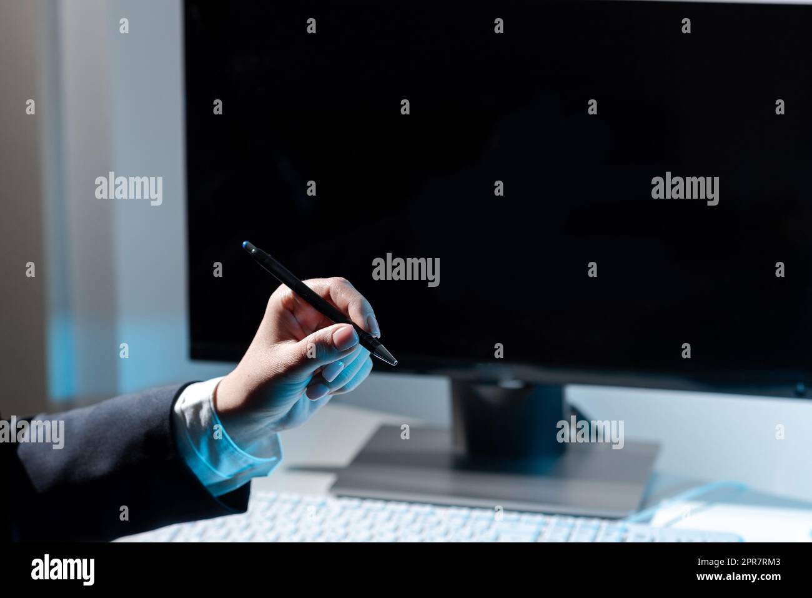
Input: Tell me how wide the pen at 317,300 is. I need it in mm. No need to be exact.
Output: 8
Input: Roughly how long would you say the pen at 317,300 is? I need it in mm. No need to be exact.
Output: 125
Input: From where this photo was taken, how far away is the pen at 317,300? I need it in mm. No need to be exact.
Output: 838
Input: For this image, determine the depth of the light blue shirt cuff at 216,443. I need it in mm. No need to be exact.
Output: 924
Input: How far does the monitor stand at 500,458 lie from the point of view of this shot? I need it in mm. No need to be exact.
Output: 1142
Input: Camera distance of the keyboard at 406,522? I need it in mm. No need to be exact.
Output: 994
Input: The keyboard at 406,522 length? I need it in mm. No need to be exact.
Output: 454
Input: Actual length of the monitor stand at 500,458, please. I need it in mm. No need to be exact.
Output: 268
